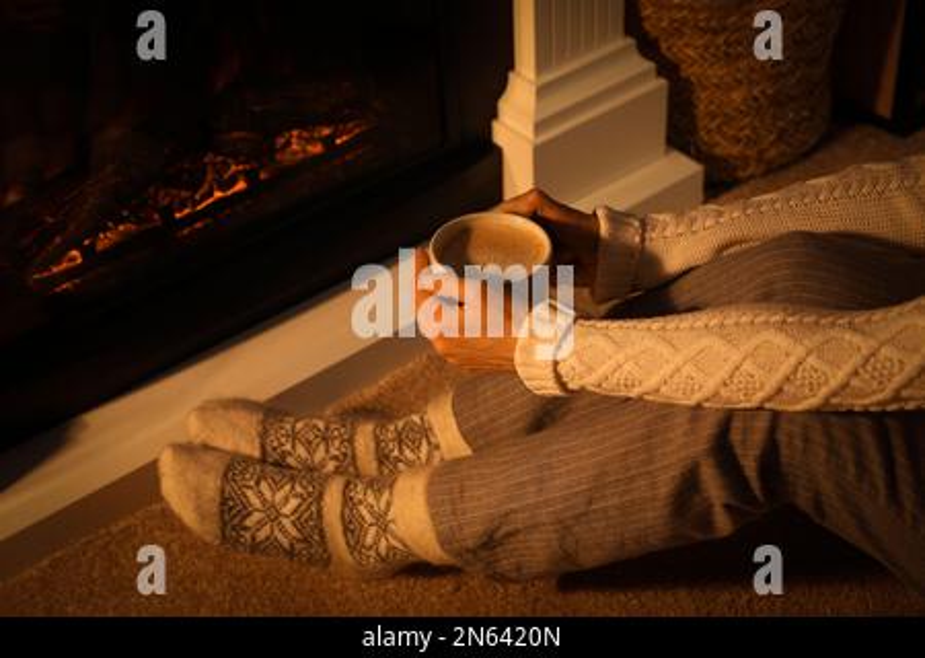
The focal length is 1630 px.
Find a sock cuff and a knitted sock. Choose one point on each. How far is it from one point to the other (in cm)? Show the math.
Sock cuff: at (418, 517), depth ≈ 131.6 cm
Knitted sock: at (303, 510), depth ≈ 138.4 cm
Difference across the image ≈ 10.0 cm
Depth difference = 138.4 - 131.6 = 6.8 cm
Total distance = sqrt(difference across the image^2 + depth difference^2) = sqrt(10.0^2 + 6.8^2) = 12.1 cm
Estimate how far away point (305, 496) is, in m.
1.390
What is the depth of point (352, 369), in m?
1.596
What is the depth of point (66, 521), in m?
1.463
